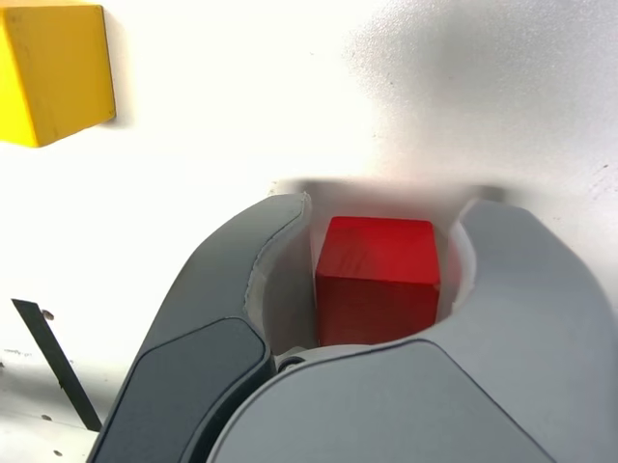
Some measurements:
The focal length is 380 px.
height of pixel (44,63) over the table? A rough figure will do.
about 0.03 m

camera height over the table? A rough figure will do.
about 0.13 m

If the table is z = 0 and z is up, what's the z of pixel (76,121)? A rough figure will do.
about 0.02 m

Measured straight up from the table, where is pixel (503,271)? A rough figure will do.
about 0.07 m

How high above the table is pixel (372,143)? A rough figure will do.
about 0.00 m

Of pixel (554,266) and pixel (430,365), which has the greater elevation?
pixel (430,365)

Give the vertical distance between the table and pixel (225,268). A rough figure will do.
about 0.07 m

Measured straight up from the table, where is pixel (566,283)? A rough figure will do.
about 0.07 m

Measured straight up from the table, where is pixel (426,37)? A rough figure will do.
about 0.00 m

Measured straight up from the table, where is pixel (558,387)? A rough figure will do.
about 0.09 m

